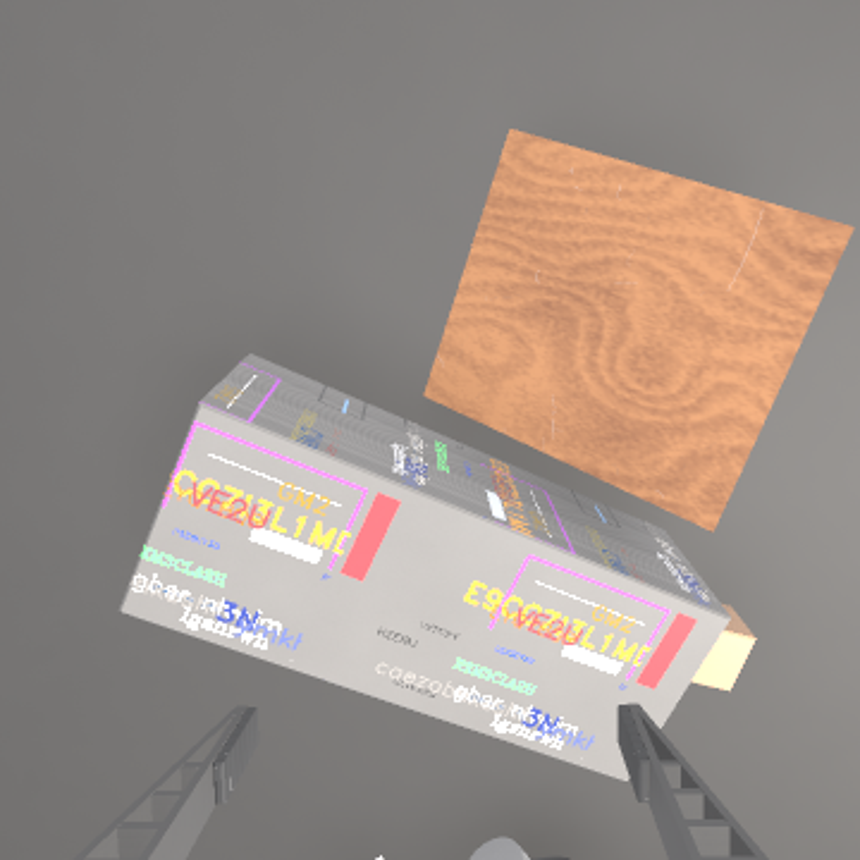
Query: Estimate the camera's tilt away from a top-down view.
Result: 18°.
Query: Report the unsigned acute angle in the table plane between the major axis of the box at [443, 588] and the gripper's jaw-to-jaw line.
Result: 26°.
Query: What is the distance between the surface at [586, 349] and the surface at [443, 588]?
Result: 0.088 meters.
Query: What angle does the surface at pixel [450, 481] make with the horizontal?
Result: 90°.
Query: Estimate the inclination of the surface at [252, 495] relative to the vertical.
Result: 90°.
